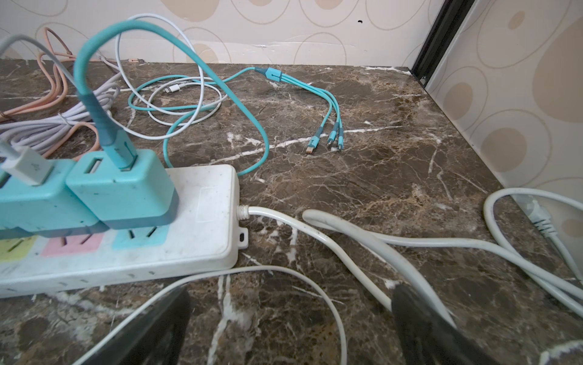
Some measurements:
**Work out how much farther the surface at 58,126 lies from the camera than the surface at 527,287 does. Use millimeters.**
56

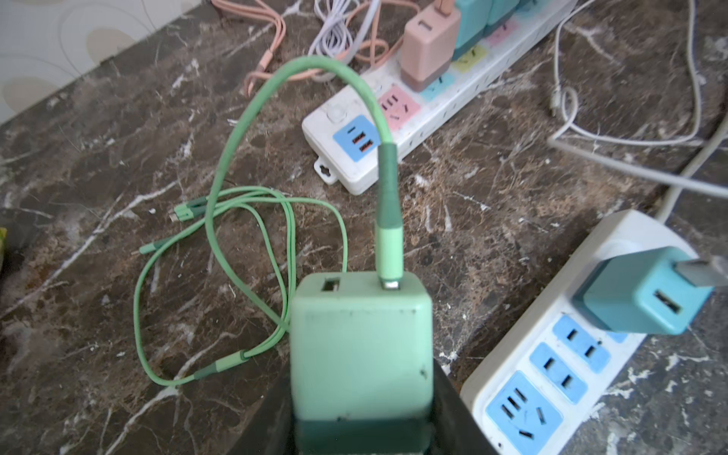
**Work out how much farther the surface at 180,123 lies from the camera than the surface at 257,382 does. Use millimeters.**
80

